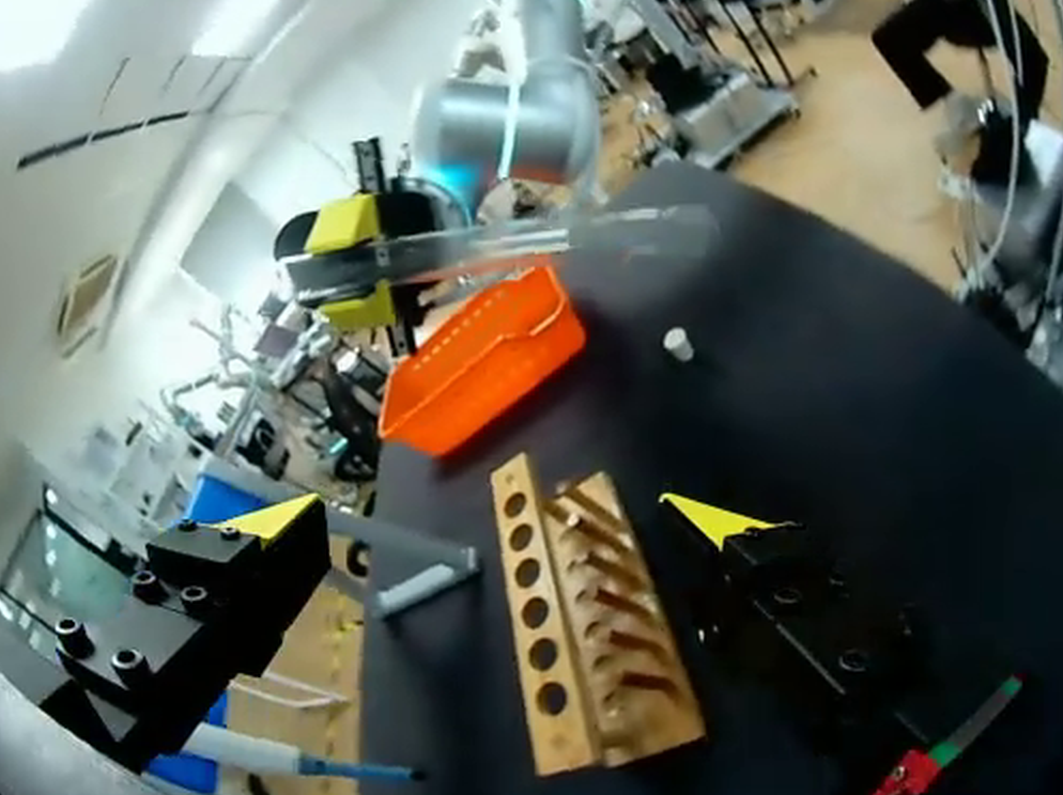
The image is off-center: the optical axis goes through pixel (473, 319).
### how far is the stopper from the camera along each axis (x right, y up, z backward)? give three numbers in centimeters.
(17.2, -1.0, -38.8)

